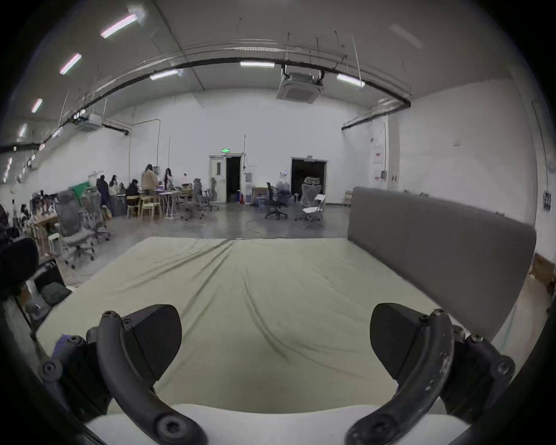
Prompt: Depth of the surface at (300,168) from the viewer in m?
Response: 6.97

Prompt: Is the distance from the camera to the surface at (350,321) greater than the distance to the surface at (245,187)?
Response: No

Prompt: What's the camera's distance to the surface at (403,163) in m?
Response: 5.69

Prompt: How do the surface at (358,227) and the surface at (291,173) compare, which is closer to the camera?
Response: surface at (358,227)

